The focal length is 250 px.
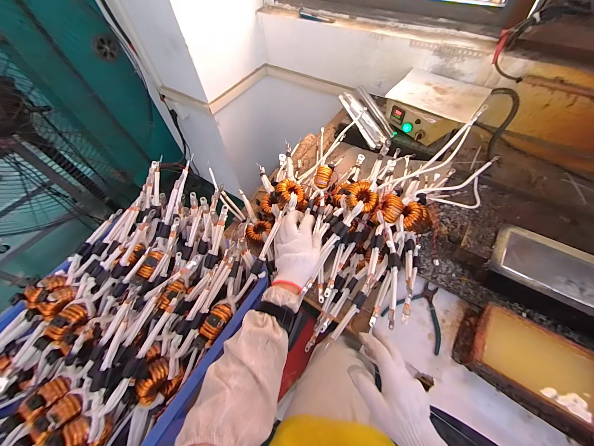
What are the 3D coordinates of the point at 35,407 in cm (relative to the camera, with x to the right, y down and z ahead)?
(-42.5, 30.0, 40.7)

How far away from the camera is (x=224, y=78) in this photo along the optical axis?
1.108 m

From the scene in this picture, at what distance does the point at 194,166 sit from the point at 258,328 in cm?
142.3

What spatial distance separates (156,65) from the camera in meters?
1.120

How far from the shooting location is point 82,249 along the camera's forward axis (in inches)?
22.41

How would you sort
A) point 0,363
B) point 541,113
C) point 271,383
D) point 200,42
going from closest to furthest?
point 271,383 → point 0,363 → point 541,113 → point 200,42

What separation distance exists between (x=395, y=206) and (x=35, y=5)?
1550 millimetres

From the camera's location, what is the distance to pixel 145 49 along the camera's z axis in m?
1.076

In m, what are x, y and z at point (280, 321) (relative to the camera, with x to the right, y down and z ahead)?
(-0.027, 0.160, 0.408)

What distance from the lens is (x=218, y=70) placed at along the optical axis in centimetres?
106.0

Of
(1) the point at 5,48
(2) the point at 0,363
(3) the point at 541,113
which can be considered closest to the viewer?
(2) the point at 0,363

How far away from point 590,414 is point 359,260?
0.448 metres

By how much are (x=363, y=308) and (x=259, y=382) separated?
0.337 m

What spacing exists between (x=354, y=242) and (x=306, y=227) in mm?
161

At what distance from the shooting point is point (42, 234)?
1468mm

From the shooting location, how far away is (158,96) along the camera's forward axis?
4.108ft

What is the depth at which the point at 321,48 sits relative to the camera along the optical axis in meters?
1.018

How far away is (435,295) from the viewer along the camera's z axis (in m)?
0.582

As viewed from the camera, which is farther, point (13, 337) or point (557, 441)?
point (13, 337)

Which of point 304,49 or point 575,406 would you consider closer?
point 575,406

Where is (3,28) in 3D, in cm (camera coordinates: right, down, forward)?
(-116.0, -77.0, 99.0)

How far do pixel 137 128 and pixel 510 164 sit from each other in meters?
1.881

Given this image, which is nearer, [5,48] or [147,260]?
[147,260]
